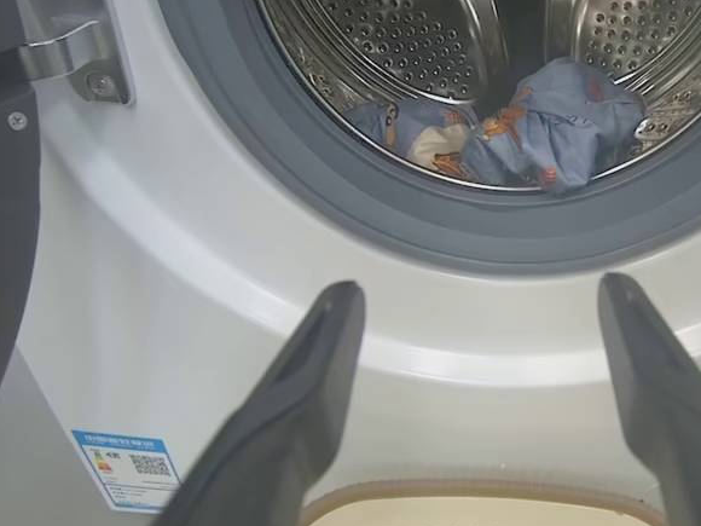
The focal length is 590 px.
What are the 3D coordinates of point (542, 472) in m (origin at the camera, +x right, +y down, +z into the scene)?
(0.133, 0.147, 0.410)

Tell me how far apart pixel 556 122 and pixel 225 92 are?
0.193 meters

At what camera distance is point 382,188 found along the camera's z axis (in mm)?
329

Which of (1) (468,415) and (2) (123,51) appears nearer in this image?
(2) (123,51)

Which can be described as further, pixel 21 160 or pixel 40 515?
pixel 40 515

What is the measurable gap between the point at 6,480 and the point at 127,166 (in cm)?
39.7

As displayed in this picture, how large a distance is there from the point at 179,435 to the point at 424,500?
0.171 m

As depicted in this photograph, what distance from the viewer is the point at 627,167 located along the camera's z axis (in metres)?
0.322

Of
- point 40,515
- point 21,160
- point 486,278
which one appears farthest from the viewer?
point 40,515

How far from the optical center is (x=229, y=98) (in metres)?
0.286

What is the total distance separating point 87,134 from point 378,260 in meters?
0.156

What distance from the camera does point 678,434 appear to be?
0.219 feet

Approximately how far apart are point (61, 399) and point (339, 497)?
0.192m

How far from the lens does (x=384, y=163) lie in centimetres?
36.0

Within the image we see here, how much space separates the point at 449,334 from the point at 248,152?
15.9cm

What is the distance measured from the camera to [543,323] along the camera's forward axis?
0.348 meters

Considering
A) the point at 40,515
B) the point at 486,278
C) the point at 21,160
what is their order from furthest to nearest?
the point at 40,515, the point at 486,278, the point at 21,160

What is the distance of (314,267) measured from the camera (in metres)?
0.349

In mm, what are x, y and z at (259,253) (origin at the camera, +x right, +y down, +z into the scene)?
(-47, -6, 347)

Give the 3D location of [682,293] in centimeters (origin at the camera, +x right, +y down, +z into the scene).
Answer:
(19.1, 2.1, 31.3)

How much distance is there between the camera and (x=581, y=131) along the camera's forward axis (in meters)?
0.339

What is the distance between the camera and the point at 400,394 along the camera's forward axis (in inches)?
15.10
